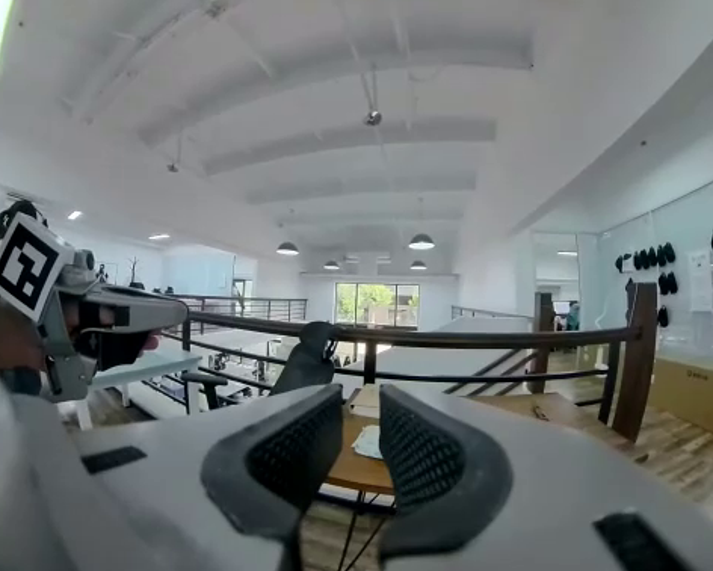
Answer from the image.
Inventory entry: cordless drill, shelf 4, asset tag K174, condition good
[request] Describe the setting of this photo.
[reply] It is an upper level of a large, white-walled indoor space with railings and wood-look flooring.
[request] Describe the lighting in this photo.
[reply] The space is brightly lit, with daylight coming through the far window and some ceiling lights on.
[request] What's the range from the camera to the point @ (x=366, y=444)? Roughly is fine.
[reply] Looks like 0.6 m.
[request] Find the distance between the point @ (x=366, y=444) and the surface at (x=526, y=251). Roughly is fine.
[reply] ~3.7 m
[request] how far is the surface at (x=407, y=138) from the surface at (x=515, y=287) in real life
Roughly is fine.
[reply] About 2.9 m.
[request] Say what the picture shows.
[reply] A gripper with dark textured fingers points toward a small wooden table by a railing, with another gripper bearing a black-and-white square marker at the left, in a large white room with hanging lamps.
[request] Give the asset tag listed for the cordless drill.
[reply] K174
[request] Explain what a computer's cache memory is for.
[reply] It keeps frequently used data close to the processor so it can be accessed faster.
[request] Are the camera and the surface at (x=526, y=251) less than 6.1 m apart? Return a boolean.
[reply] true
